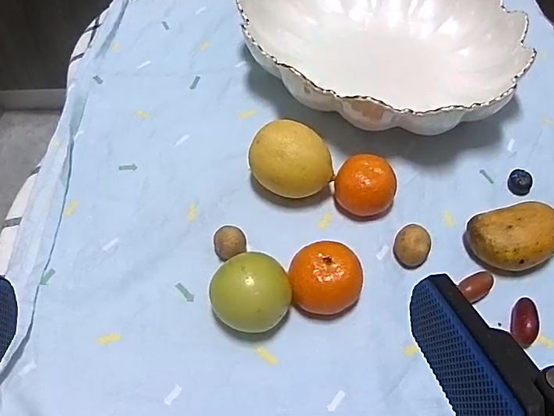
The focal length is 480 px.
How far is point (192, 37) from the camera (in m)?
0.502
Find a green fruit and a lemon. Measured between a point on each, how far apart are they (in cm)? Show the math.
Green fruit: at (251, 295), depth ~ 25.9 cm
Lemon: at (290, 158), depth ~ 32.4 cm
Difference across the image ~ 8.1 cm
Depth difference = 32.4 - 25.9 = 6.5 cm
Straight-line distance = sqrt(difference across the image**2 + depth difference**2) = sqrt(8.1**2 + 6.5**2) = 10.4 cm
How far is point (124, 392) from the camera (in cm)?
26.0
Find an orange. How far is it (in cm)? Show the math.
Position in the image: (325, 274)
Edges: (289, 285), (361, 271)
Span in pixels = sqrt((361 - 289)**2 + (285 - 271)**2) = 73 px
Real span ~ 4.5 cm
Depth = focal length * real span / span in pixels = 480 * 4.5 / 73 = 29.6 cm
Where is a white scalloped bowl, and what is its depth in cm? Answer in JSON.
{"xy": [389, 38], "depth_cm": 47.7}
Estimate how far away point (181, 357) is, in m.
0.274
